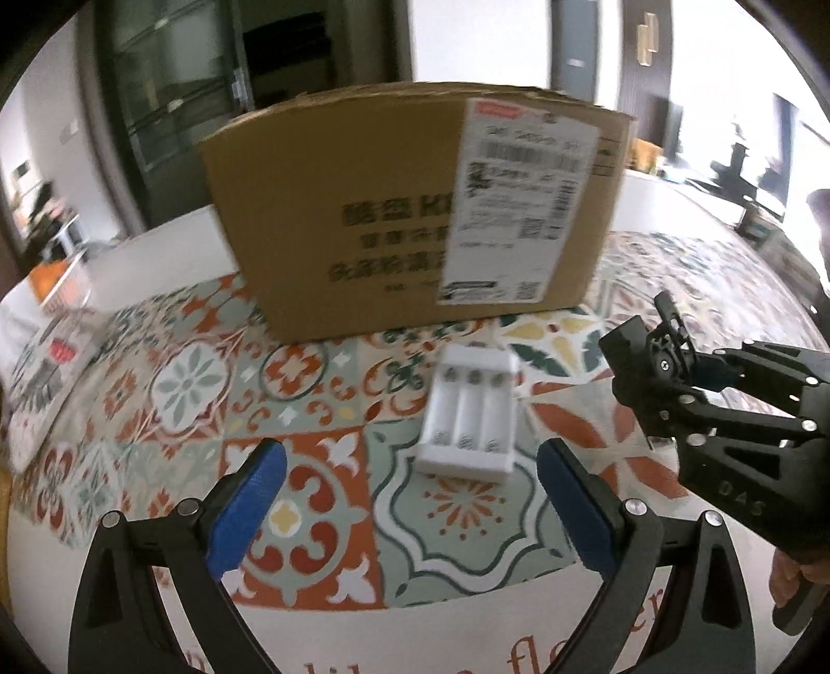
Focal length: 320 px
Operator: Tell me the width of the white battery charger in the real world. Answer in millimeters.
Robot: ~49 mm
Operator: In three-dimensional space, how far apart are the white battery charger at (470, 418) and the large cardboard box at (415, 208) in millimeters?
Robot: ~113 mm
